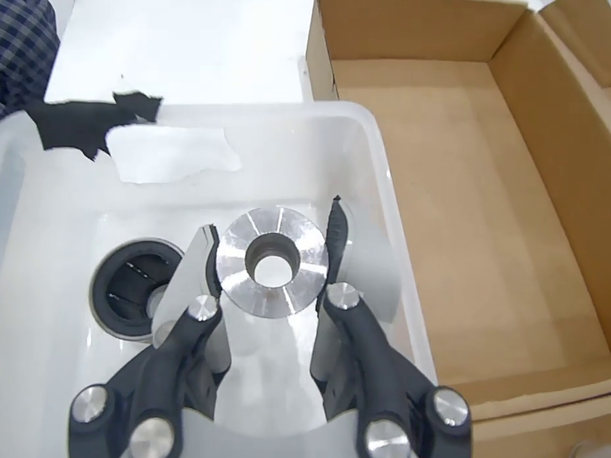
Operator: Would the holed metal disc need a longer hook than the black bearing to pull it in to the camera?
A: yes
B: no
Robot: B
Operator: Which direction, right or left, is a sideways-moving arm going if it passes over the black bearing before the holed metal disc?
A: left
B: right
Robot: B
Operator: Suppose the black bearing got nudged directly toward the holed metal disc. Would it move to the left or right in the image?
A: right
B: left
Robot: A
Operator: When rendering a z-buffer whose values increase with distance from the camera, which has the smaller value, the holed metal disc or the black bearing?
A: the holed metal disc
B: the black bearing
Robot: A
